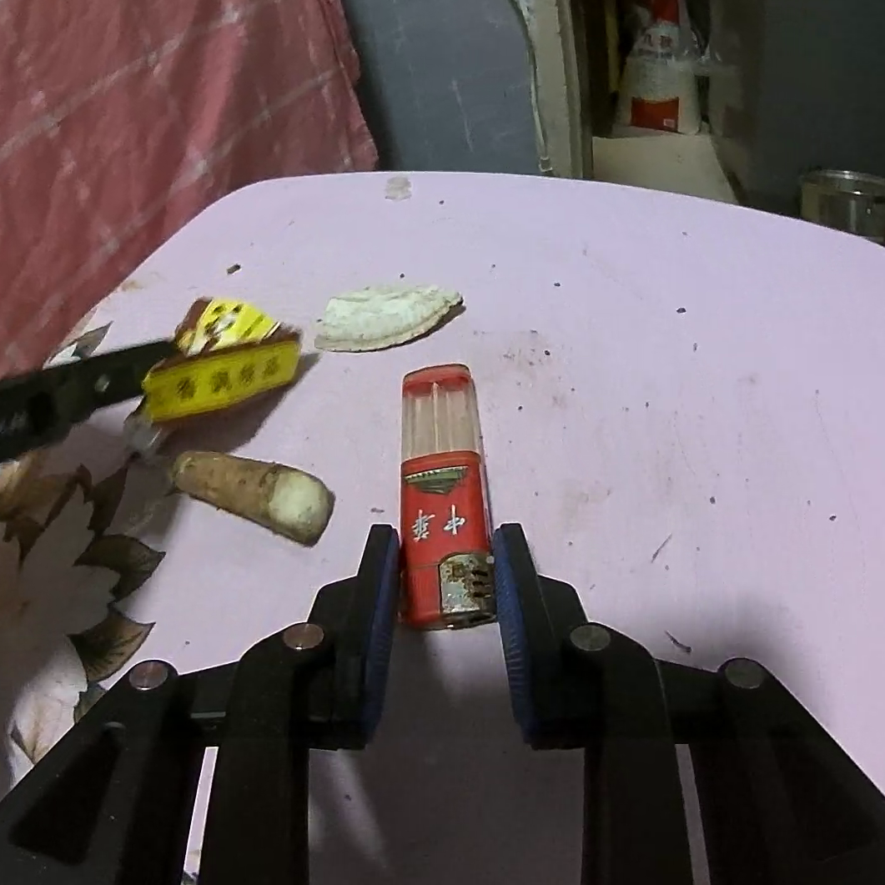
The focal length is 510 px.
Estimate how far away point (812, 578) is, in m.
0.101
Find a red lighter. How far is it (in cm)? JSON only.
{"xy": [445, 491], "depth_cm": 13.2}
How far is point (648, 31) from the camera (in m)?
1.059
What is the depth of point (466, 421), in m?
0.152
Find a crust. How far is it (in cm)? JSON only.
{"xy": [389, 317], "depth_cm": 19.2}
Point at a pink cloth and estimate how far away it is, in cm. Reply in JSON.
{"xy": [109, 76], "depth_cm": 25.0}
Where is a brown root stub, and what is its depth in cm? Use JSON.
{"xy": [251, 489], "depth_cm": 14.0}
